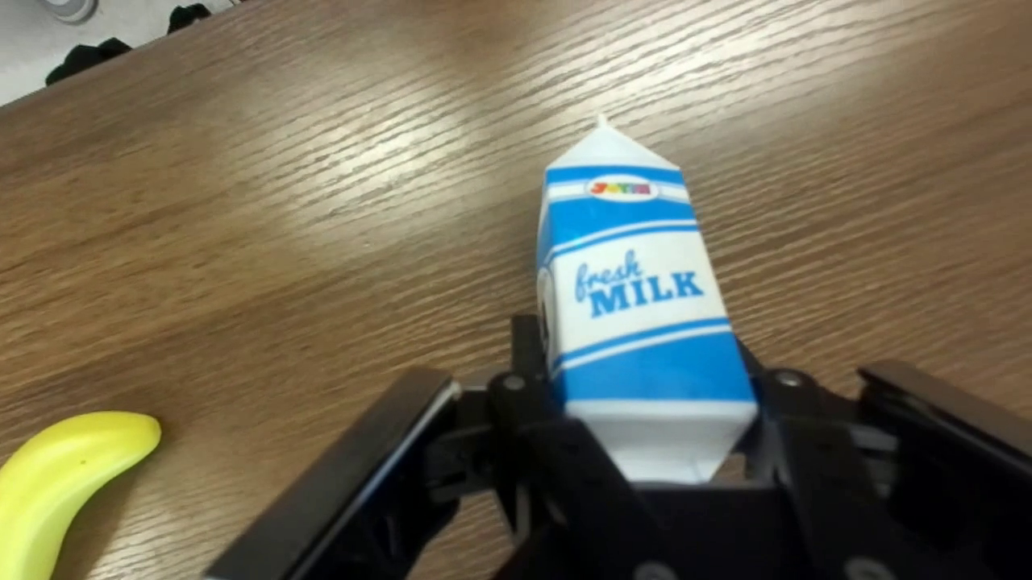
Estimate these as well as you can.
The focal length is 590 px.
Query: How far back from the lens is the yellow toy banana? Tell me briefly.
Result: Roughly 20.7 cm from the viewpoint.
